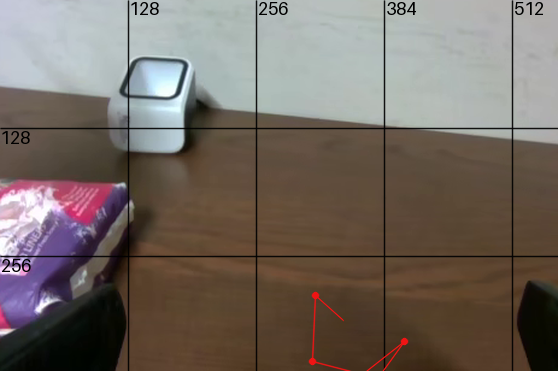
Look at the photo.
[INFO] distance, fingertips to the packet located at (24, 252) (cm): 23.3
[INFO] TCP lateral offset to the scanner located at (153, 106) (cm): 18.9 to the left
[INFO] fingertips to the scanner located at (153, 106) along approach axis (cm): 36.8
